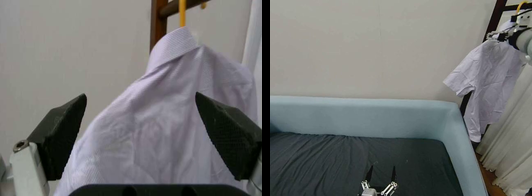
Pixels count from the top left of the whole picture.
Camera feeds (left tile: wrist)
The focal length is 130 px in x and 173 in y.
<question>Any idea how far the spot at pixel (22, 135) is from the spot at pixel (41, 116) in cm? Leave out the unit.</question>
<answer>10.4</answer>
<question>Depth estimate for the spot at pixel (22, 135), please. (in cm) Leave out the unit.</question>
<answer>54.3</answer>
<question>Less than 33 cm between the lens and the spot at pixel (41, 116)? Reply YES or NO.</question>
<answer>NO</answer>
